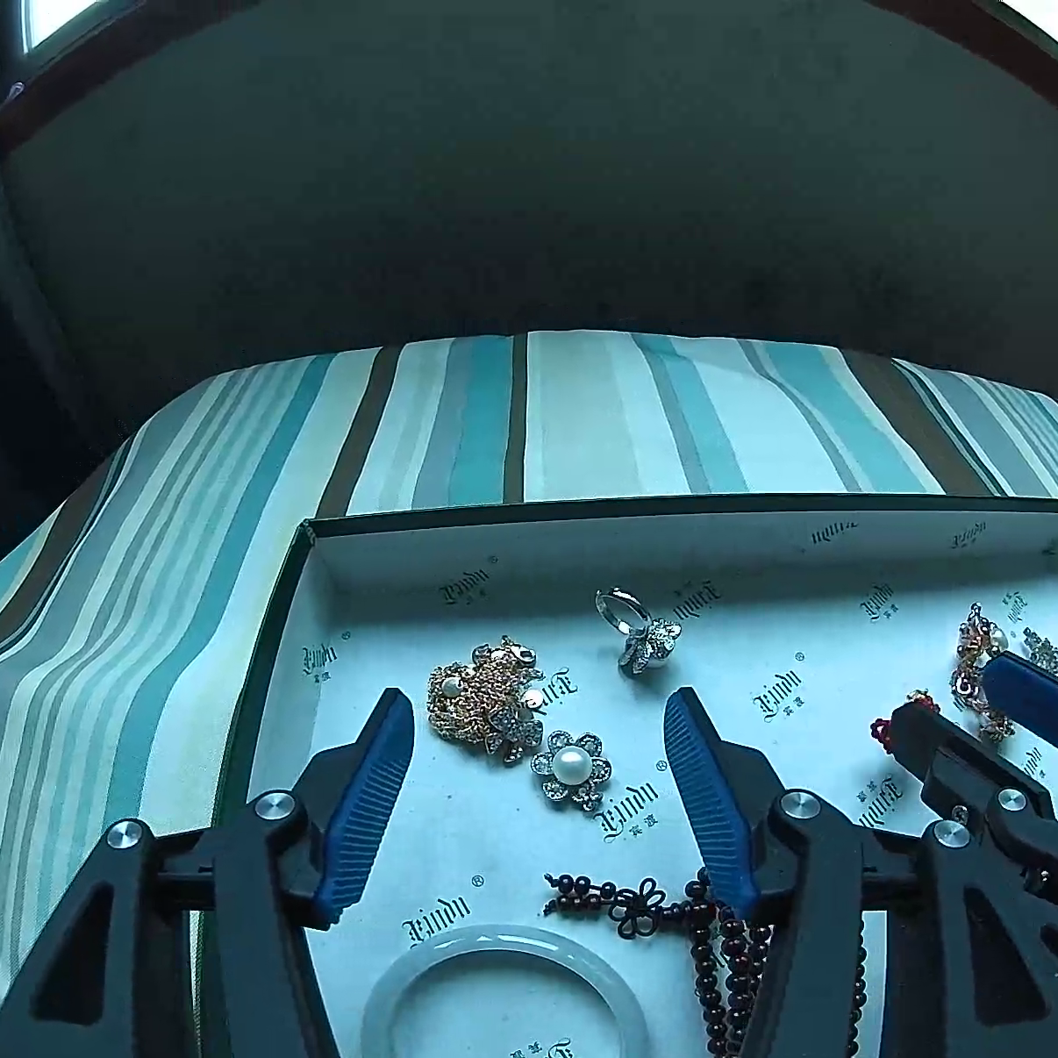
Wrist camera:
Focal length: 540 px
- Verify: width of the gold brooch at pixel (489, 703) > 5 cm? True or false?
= false
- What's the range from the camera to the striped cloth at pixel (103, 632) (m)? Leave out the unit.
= 0.19
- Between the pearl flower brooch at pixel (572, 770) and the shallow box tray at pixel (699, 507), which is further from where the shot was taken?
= shallow box tray
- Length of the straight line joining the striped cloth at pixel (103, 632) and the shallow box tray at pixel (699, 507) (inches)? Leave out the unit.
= 10
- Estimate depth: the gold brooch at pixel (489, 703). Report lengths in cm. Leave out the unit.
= 15
